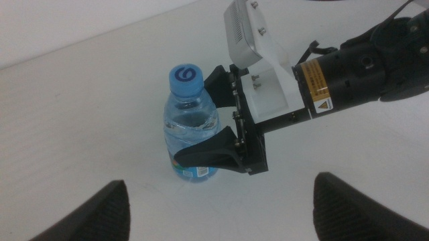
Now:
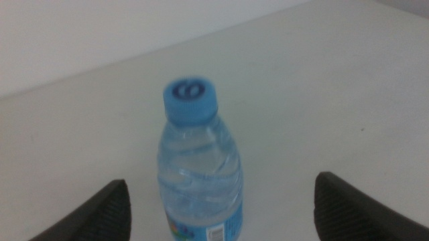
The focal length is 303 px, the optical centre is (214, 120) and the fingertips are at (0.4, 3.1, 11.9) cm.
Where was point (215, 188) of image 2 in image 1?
[202, 135]
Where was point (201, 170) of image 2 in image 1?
[193, 125]
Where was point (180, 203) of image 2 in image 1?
[179, 145]
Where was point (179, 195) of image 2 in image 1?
[179, 140]
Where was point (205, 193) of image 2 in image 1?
[195, 138]
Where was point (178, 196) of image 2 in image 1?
[178, 140]
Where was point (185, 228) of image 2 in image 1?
[182, 162]
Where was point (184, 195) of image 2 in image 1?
[181, 140]
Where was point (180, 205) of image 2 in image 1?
[179, 147]
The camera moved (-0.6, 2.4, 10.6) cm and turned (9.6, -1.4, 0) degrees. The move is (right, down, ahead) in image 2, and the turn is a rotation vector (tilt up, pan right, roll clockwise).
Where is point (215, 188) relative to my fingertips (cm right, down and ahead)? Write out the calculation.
In image 1: (202, 135)
Lens distortion: small
With the camera's turn undone = (202, 135) rotated by (-9.6, 1.4, 0) degrees = (209, 187)
Parallax in x = 209 − 215 = -6 px, too small to triangulate
Depth ≈ 22.5 cm
Right of the camera = (x − centre x) × depth ÷ focal length = (215 − 214) × 22.5 ÷ 303 = 0.1 cm
Down from the camera = (y − centre y) × depth ÷ focal length = (188 − 120) × 22.5 ÷ 303 = 5.0 cm
From the fingertips = (right, down, depth) − fingertips = (0.1, 5.0, 22.5) − (0.4, 3.1, 11.9) = (-0.3, 1.9, 10.6) cm
Would the fingertips close on that exact spot? no
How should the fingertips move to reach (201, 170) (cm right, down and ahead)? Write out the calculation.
In image 1: (193, 125)
Lens distortion: small
With the camera's turn undone = (193, 125) rotated by (-9.6, 1.4, 0) degrees = (200, 176)
Parallax in y = 176 − 170 = 6 px, too small to triangulate
Depth ≈ 28.9 cm
Right of the camera = (x − centre x) × depth ÷ focal length = (201 − 214) × 28.9 ÷ 303 = -1.2 cm
Down from the camera = (y − centre y) × depth ÷ focal length = (170 − 120) × 28.9 ÷ 303 = 4.8 cm
From the fingertips = (right, down, depth) − fingertips = (-1.2, 4.8, 28.9) − (0.4, 3.1, 11.9) = (-1.6, 1.7, 17.0) cm
Would the fingertips close on that exact spot? no
